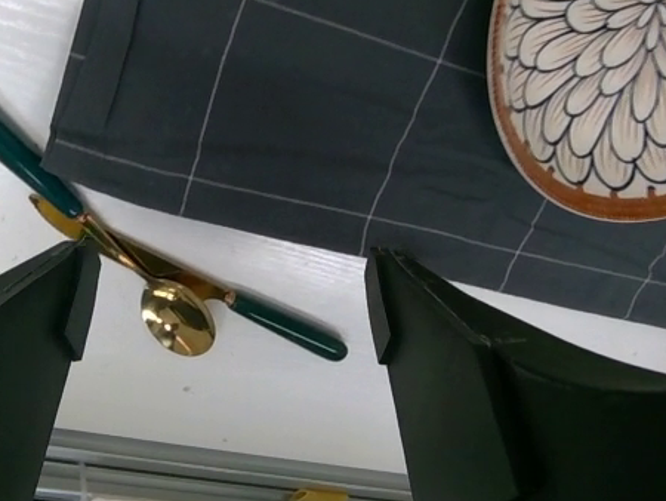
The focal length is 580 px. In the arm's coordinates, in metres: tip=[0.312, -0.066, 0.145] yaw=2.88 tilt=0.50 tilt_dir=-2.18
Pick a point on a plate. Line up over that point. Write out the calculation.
Plate: pixel (609, 39)
Spot straight below the gripper: (188, 117)
Offset right in the picture ~ 0.204 m
Offset up in the picture ~ 0.032 m
Picture right, in the arm's axes = (cos(yaw), sin(yaw)) = (cos(2.88), sin(2.88)) = (-0.966, 0.259)
Picture up, in the arm's axes = (-sin(yaw), cos(yaw)) = (-0.259, -0.966)
Move = offset right * picture right + offset up * picture up = 0.204 * (-0.966, 0.259) + 0.032 * (-0.259, -0.966) = (-0.205, 0.022) m
Target = tip + move = (0.312, -0.066) + (-0.205, 0.022) = (0.107, -0.044) m
Distance to move = sqrt((-0.205)**2 + 0.022**2) = 0.206 m
Already lined up (within 0.02 m)? 0.206 >= 0.02, so no
